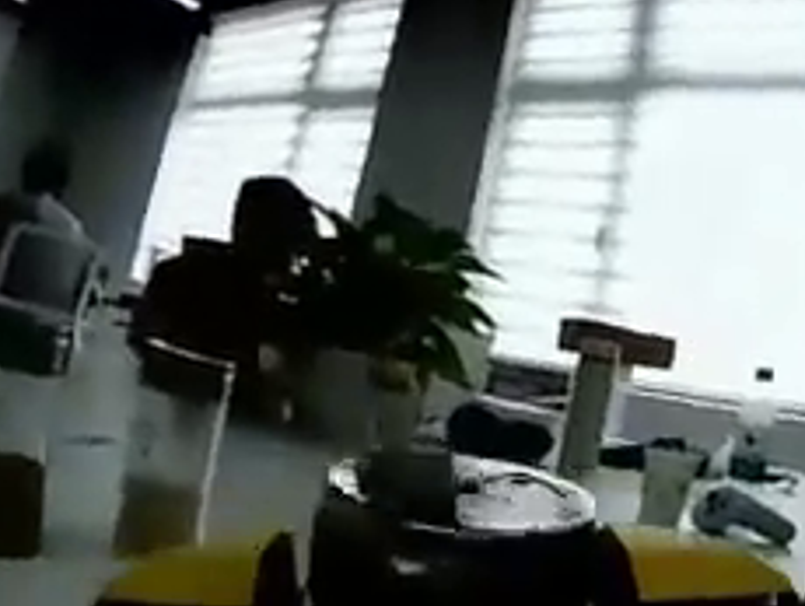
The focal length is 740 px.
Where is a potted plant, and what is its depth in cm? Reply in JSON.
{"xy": [393, 317], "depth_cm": 102.0}
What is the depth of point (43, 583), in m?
0.27
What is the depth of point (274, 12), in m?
4.14
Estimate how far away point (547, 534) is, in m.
0.10
